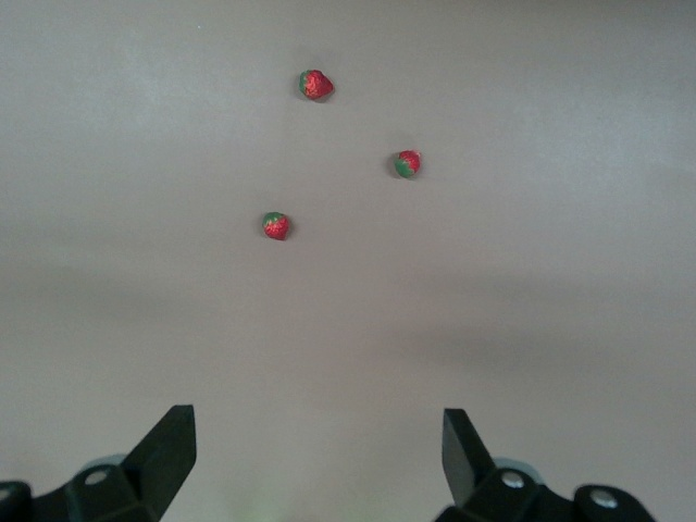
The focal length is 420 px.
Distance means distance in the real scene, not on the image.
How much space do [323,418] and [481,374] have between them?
23.7cm

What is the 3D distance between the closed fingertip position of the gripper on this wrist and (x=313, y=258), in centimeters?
40.3

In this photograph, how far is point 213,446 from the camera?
62.2 centimetres

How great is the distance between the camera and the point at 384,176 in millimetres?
537

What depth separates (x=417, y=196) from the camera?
0.543m

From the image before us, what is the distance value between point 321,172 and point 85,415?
1.615 ft

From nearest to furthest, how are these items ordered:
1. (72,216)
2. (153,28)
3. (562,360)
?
(153,28) → (72,216) → (562,360)

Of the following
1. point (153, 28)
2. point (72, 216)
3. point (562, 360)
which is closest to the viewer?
point (153, 28)

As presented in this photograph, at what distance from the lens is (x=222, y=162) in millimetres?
530

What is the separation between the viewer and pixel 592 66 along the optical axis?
0.510m

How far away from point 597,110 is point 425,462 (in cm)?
54.2

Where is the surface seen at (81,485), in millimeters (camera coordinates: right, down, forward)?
(-65, 54, 101)

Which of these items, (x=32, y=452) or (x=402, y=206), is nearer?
(x=402, y=206)

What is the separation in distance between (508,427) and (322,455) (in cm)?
28.0

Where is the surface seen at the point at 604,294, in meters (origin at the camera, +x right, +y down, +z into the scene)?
(0.350, 0.043, 0.576)

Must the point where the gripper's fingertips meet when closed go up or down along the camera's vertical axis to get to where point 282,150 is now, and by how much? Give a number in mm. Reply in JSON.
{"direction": "up", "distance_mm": 200}

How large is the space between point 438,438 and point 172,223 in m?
0.486

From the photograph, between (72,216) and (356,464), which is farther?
(356,464)

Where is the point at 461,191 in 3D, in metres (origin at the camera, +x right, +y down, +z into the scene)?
(0.143, -0.091, 0.542)

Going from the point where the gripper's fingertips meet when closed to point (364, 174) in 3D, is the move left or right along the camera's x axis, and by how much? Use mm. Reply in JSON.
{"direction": "right", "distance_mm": 29}

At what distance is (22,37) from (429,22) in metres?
0.481

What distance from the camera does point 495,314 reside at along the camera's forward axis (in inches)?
22.86

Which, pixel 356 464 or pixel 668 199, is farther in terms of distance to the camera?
pixel 356 464

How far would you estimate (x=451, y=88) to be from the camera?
20.22 inches

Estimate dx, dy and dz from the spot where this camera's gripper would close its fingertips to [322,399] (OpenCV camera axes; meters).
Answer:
(-0.030, 0.138, 0.443)

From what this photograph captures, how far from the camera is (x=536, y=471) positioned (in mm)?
639

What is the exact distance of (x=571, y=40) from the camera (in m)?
0.503
